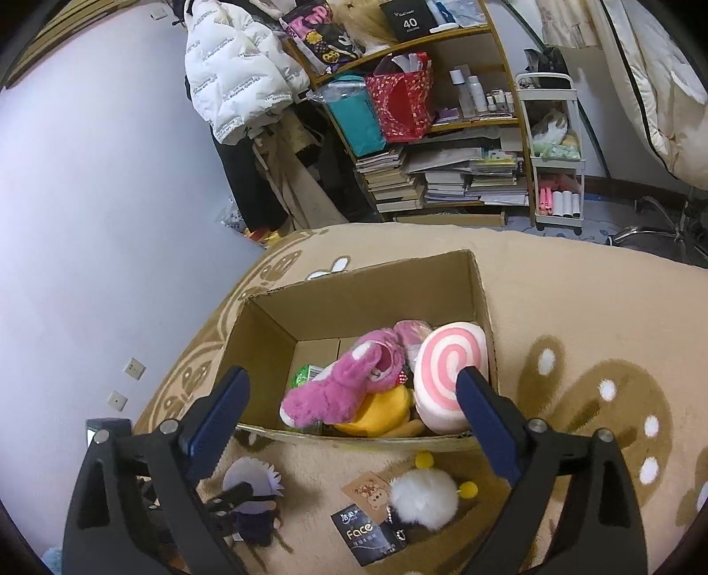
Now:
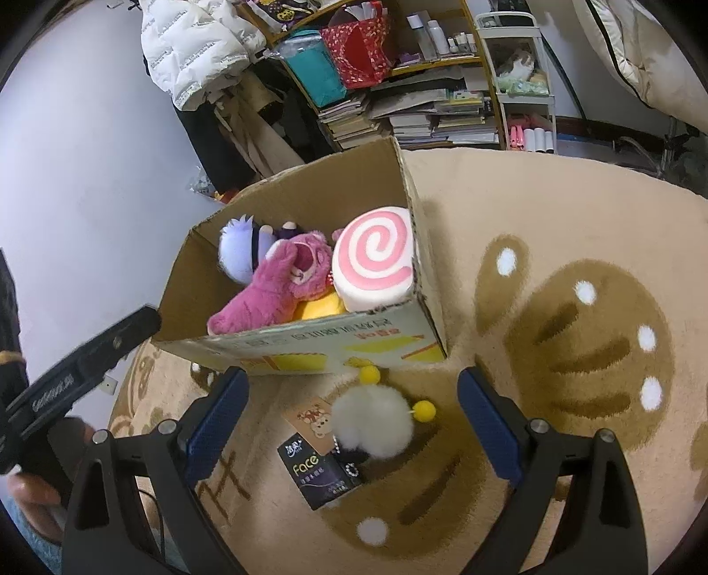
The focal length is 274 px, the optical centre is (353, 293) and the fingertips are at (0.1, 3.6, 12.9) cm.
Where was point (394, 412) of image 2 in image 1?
[446, 494]
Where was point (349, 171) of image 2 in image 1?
[422, 274]
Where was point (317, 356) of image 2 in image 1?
[385, 447]
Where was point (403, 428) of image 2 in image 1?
[451, 505]
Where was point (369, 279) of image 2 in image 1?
[449, 400]
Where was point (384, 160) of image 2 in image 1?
[456, 269]
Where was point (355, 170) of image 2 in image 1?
[428, 274]
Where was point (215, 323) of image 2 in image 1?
[291, 407]
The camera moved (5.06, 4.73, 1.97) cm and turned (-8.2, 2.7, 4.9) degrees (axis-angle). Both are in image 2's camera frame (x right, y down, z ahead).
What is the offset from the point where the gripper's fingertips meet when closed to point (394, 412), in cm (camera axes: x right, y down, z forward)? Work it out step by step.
Match in image 1: (446, 494)
Lens distortion: too large to triangulate
Depth by eye ~ 16.4 cm
Right of the camera ~ 2.7 cm
Down from the camera ~ 7.7 cm
Offset = (right, down, depth) - fingertips = (2.7, 7.7, 16.4) - (0.1, 3.6, 12.9) = (2.6, 4.1, 3.5) cm
If I closed now, would that point be between the fingertips? no
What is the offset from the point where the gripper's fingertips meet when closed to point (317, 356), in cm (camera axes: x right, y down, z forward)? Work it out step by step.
Match in image 1: (385, 447)
Lens distortion: too large to triangulate
Depth by eye ~ 18.8 cm
Right of the camera = (x - centre x) * depth / focal length = (317 - 353) * 18.8 / 274 = -2.5 cm
Down from the camera = (y - centre y) * depth / focal length = (356 - 293) * 18.8 / 274 = 4.3 cm
Offset = (right, down, depth) - fingertips = (-2.5, 4.3, 18.8) - (0.1, 3.6, 12.9) = (-2.6, 0.7, 5.9) cm
If I closed now, would that point be between the fingertips? no
